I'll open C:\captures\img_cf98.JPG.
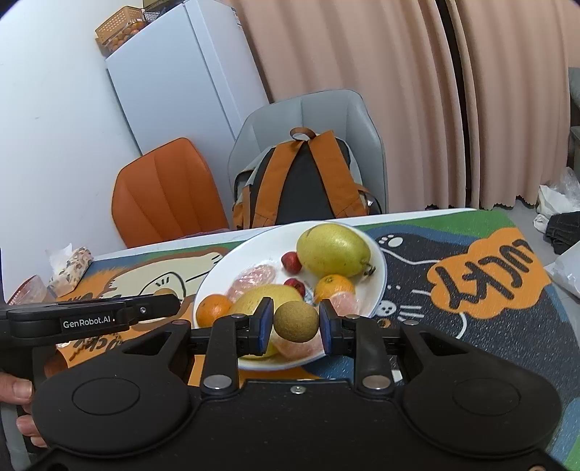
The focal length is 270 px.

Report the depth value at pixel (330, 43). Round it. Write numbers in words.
One hundred five centimetres
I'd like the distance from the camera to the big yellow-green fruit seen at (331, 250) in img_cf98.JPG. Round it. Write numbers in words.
Twenty-five centimetres
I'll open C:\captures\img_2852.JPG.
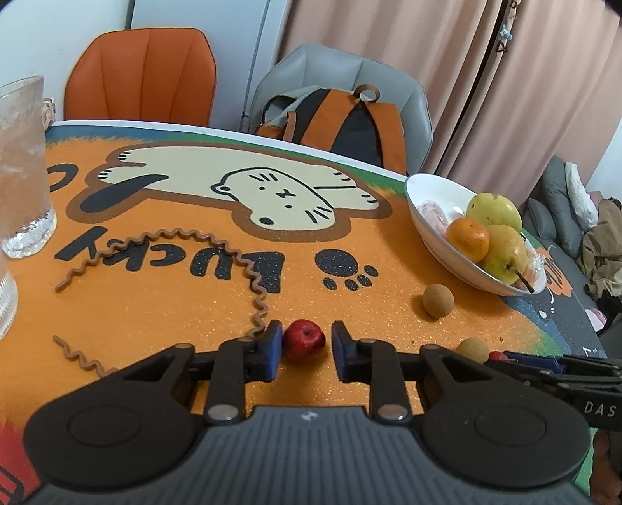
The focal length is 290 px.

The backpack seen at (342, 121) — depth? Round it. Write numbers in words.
Fifty-nine centimetres
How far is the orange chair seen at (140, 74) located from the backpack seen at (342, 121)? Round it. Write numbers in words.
Sixty-three centimetres
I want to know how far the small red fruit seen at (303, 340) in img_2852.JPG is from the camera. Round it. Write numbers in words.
Fourteen centimetres
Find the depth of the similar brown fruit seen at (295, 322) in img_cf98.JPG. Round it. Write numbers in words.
Thirteen centimetres
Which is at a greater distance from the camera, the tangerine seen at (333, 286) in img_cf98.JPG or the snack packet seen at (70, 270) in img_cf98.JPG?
The snack packet
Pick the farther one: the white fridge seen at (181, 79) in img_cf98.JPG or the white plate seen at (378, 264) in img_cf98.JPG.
The white fridge
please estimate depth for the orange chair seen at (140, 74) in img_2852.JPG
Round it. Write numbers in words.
Sixty-three centimetres
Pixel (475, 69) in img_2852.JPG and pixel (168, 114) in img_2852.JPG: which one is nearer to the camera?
Pixel (168, 114) in img_2852.JPG
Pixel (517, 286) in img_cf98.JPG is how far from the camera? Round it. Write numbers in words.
Twenty centimetres
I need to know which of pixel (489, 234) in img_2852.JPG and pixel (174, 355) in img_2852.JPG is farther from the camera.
Pixel (489, 234) in img_2852.JPG
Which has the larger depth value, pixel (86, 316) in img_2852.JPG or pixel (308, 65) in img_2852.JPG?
Pixel (308, 65) in img_2852.JPG
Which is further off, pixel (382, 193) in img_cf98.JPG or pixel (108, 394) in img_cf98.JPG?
Pixel (382, 193) in img_cf98.JPG
